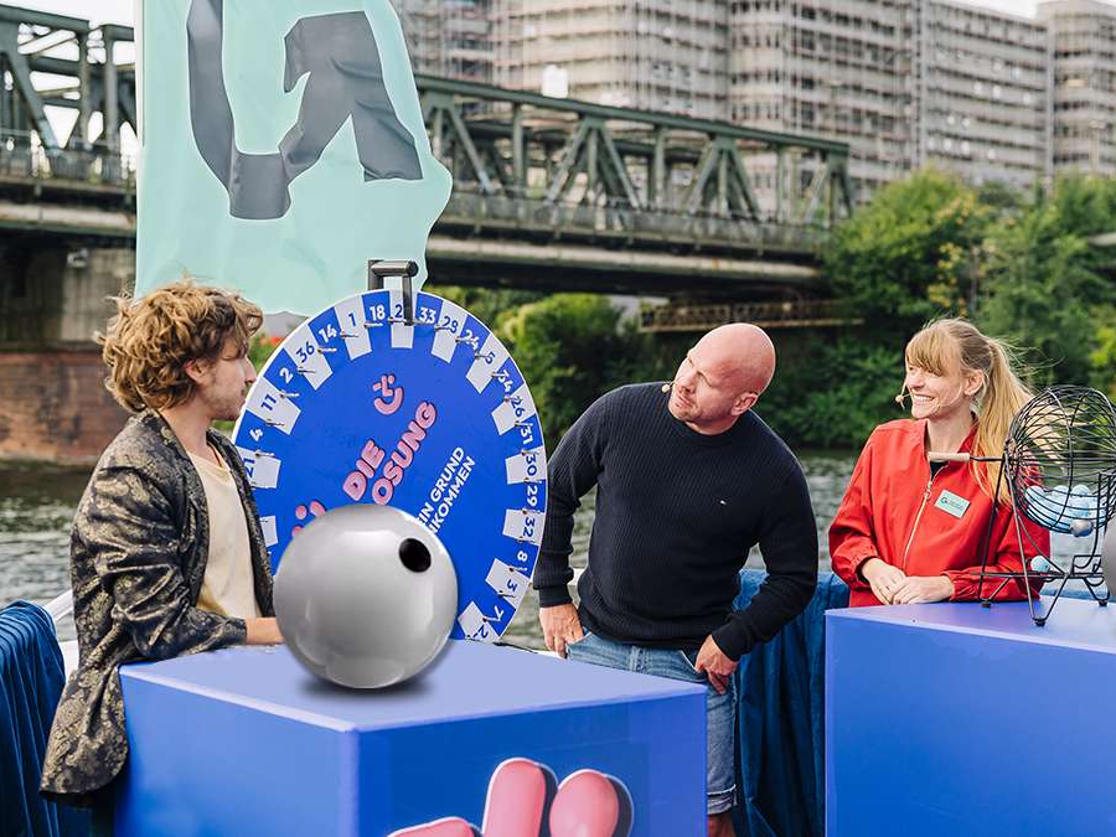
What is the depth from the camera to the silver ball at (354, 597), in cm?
267.0
